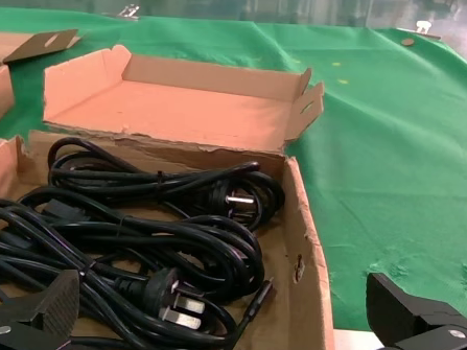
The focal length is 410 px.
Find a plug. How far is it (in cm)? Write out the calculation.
Position in the image: (158, 296)
Edges: (123, 279), (204, 306)
Size in pixels = sqrt((204 - 123)**2 + (306 - 279)**2) = 85 px
Real size ~ 5.3 cm
Depth = focal length * real size / size in pixels = 410 * 5.3 / 85 = 25.6 cm
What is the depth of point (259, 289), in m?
0.27
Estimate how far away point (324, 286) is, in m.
0.20
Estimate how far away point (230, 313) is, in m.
0.26
